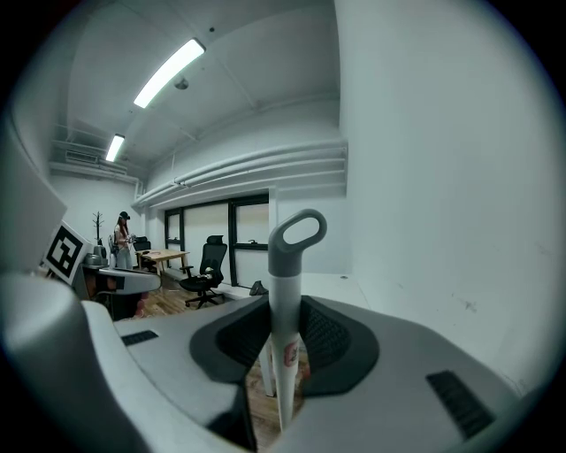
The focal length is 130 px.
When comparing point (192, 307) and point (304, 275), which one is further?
point (192, 307)

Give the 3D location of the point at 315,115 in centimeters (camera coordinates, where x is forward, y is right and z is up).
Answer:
(158.9, 42.9, 167.2)

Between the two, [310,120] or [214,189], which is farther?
[214,189]

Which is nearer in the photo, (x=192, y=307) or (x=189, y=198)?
(x=192, y=307)

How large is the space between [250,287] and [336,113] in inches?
127.35

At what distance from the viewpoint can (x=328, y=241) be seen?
1.696 m

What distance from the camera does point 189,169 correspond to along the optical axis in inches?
91.25

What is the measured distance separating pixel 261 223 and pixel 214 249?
0.947 m

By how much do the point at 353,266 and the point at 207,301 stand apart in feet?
6.978

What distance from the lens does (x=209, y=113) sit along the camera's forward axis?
1848 mm

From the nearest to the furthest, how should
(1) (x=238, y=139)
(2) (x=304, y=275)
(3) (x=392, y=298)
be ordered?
(3) (x=392, y=298), (2) (x=304, y=275), (1) (x=238, y=139)

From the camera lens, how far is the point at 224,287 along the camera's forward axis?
7.878 feet

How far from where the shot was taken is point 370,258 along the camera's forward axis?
706 mm

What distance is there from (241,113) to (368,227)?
2.769 metres

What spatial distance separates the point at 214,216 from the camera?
8.532ft

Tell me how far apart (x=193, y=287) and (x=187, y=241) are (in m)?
1.860

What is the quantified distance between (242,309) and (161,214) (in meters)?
4.938

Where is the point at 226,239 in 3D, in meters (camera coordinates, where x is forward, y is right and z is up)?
(2.493, -1.160, -0.193)

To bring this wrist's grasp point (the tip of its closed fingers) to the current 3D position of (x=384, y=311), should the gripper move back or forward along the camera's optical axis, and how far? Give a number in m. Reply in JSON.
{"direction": "forward", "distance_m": 0.332}

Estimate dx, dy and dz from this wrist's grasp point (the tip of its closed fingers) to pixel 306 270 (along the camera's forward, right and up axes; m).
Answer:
(1.685, 0.289, -0.510)

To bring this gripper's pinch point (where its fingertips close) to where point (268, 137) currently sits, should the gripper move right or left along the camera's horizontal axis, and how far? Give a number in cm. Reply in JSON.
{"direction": "left", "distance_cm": 26.1}

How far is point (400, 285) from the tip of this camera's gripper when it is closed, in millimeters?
490

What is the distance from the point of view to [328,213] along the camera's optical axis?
1.689 meters

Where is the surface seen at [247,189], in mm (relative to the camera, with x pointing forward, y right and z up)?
(2025, -614, 629)

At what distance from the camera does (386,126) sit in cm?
36.6

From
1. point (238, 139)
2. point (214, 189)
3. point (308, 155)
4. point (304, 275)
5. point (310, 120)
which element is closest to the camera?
point (304, 275)

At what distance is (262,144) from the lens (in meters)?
1.827
